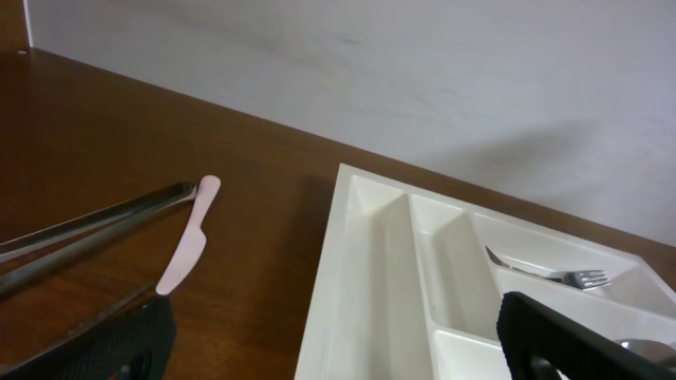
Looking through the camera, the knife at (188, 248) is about 31.6 cm away.
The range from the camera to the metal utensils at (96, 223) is 30.9 cm.
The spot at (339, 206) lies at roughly 36.1 cm from the camera.
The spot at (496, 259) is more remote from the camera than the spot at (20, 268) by 18.6 cm.
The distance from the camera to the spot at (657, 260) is 60.1 cm.
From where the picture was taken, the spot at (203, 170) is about 43.1 cm away.
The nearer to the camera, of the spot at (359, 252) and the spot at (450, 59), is the spot at (359, 252).
